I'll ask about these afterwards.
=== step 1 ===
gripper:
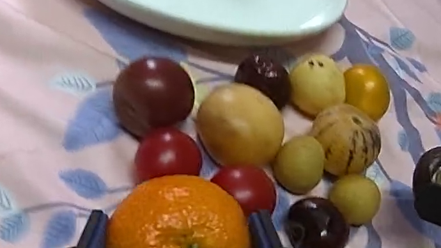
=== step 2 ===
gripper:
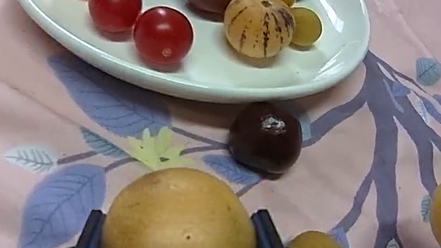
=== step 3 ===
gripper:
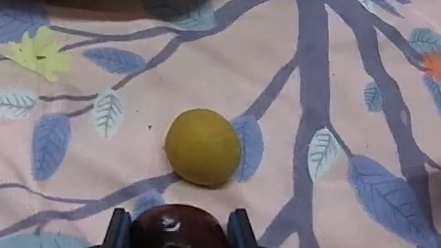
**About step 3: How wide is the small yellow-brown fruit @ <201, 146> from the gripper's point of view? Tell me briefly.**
Around 2.8 centimeters, I'd say.

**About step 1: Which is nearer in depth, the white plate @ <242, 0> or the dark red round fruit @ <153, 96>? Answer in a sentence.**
The closer one is the dark red round fruit.

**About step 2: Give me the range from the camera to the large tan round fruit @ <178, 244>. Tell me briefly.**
Roughly 9.7 centimeters.

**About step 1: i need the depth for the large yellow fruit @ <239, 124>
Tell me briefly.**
Looks like 18.1 centimeters.

